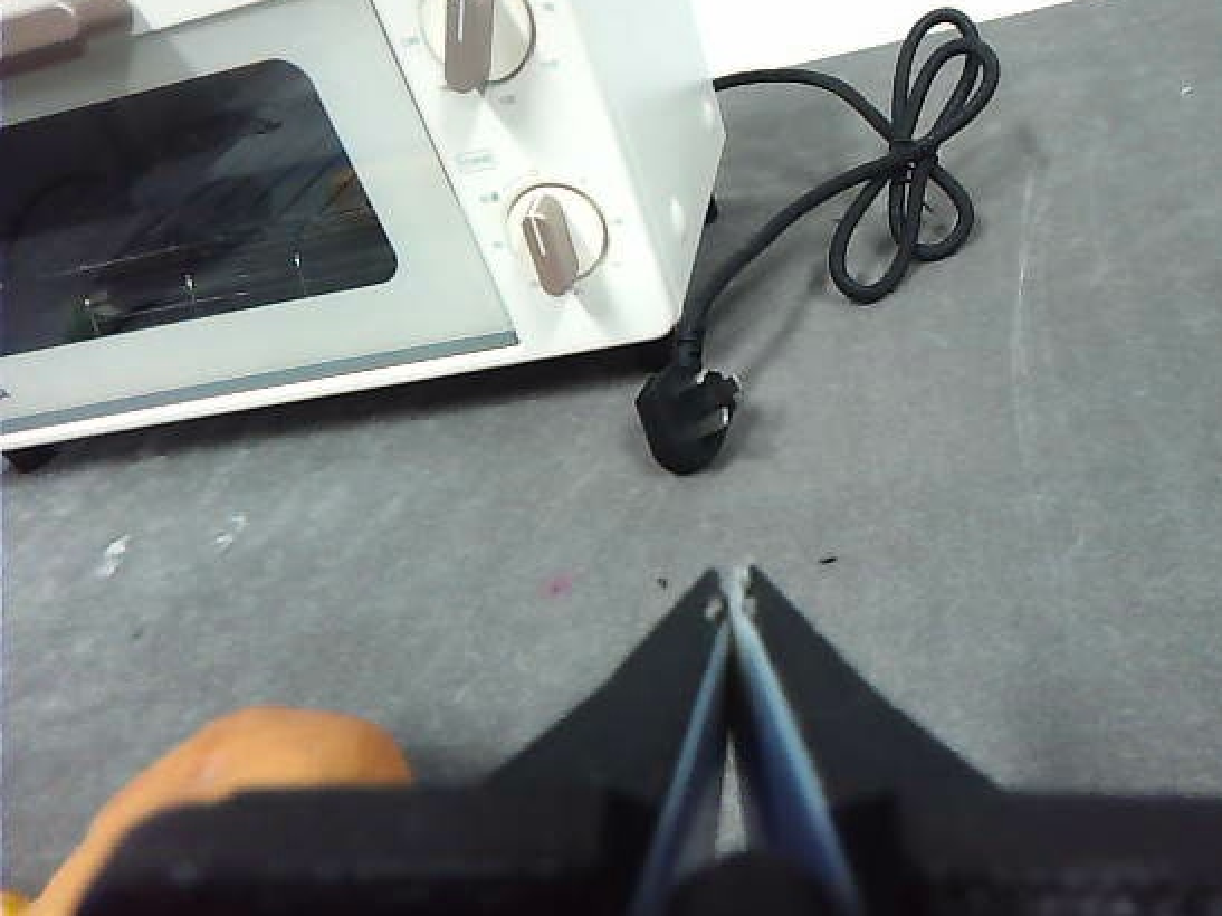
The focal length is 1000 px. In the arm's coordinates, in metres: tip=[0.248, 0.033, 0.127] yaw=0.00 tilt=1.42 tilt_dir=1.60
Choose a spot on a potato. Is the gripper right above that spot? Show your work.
Potato: at (264, 751)
Where the gripper would land: below the picture
Gap right in the picture: about -0.117 m
Gap up in the picture: about 0.050 m
Picture right, in the arm's axes = (cos(yaw), sin(yaw)) = (cos(0.00), sin(0.00)) = (1.000, 0.000)
Picture up, in the arm's axes = (-sin(yaw), cos(yaw)) = (0.000, 1.000)
Move = gap right * picture right + gap up * picture up = -0.117 * (1.000, 0.000) + 0.050 * (0.000, 1.000) = (-0.117, 0.050) m
Goal = tip + move = (0.248, 0.033) + (-0.117, 0.050) = (0.131, 0.083) m
Length of the move = sqrt((-0.117)^2 + 0.050^2) = 0.127 m
Lined up (within 0.02 m)? 0.127 >= 0.02, so no
